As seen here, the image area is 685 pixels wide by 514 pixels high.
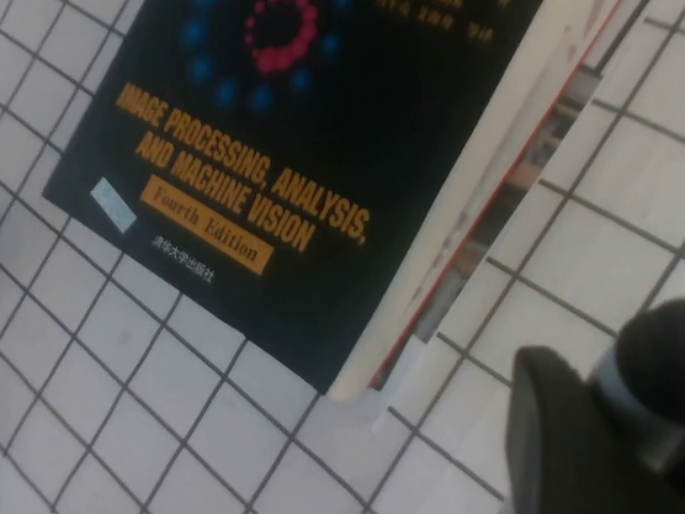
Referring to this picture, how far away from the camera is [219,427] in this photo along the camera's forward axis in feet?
1.251

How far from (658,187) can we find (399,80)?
116mm

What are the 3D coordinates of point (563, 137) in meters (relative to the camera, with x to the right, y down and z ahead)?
(0.098, -0.053, 0.333)

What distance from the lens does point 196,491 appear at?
38.0 cm

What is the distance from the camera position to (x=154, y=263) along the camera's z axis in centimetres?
34.0

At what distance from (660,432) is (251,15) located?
0.292 m

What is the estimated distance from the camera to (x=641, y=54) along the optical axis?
1.076 feet

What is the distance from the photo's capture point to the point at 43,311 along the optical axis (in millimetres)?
453

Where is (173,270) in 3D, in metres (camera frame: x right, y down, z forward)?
(-0.076, 0.006, 0.334)

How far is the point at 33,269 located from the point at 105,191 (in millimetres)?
134

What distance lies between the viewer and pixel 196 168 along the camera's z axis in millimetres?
336

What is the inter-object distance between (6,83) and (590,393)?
0.506 metres

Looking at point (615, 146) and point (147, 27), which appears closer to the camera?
point (615, 146)

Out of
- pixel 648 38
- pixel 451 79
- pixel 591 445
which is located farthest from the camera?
pixel 648 38

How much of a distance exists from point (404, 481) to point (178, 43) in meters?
0.229

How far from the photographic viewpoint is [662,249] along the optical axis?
30.7cm

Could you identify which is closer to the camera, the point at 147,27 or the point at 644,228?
the point at 644,228

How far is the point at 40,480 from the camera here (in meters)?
0.430

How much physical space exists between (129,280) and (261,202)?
0.479ft

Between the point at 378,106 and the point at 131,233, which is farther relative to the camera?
the point at 131,233

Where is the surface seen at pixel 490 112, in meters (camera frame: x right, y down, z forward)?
(0.057, -0.055, 0.286)

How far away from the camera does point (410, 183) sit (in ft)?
0.948

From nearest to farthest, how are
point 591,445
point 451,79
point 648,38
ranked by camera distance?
1. point 591,445
2. point 451,79
3. point 648,38
